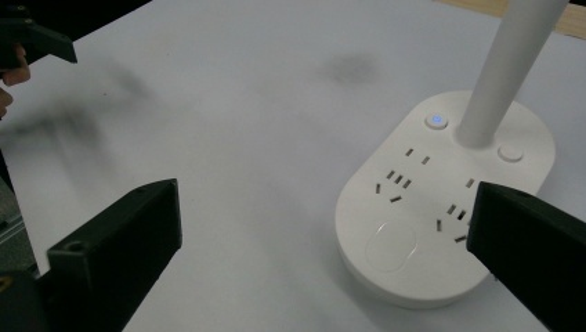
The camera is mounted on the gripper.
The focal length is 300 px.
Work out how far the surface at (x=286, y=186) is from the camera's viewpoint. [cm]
25.2 cm

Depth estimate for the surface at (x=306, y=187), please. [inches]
9.8 in

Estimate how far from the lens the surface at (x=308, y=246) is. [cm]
22.0 cm

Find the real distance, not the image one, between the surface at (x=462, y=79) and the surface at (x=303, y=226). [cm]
20.2 cm

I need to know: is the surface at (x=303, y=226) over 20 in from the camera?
no

